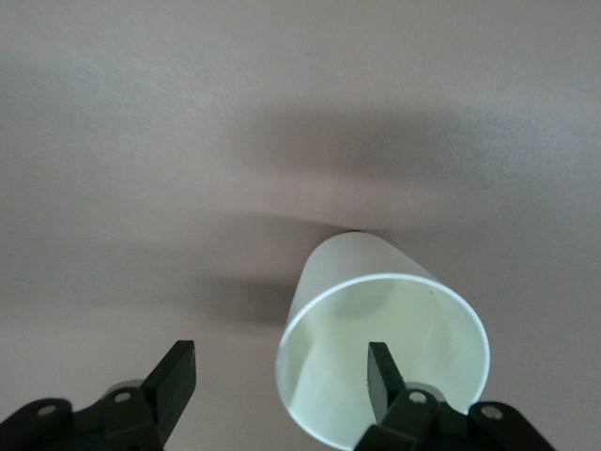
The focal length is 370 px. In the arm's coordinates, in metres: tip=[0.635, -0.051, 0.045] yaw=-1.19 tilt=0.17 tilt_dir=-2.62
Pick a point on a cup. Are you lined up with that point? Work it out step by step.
Cup: pixel (362, 293)
Where the gripper would land: (283, 312)
Error right in the image: about 0.045 m
Error up in the image: about 0.011 m
Image right, in the arm's axes = (cos(yaw), sin(yaw)) = (cos(-1.19), sin(-1.19)) = (0.372, -0.928)
Image up, in the arm's axes = (-sin(yaw), cos(yaw)) = (0.928, 0.372)
Move = error right * image right + error up * image up = 0.045 * (0.372, -0.928) + 0.011 * (0.928, 0.372) = (0.027, -0.038) m
Target = tip + move = (0.635, -0.051) + (0.027, -0.038) = (0.662, -0.089) m
Length of the move = sqrt(0.027^2 + (-0.038)^2) = 0.047 m
Lined up (within 0.02 m)? 0.047 >= 0.02, so no
